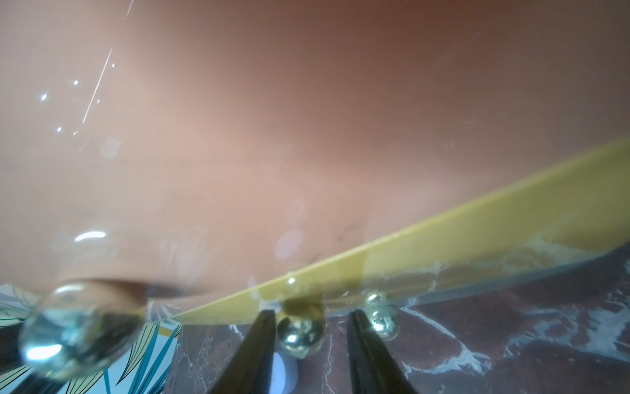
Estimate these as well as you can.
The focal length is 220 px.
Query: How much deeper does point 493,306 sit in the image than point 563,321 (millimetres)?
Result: I'd say 23mm.
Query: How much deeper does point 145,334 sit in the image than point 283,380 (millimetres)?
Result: I'd say 291mm.
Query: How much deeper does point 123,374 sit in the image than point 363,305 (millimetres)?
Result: I'd say 403mm.
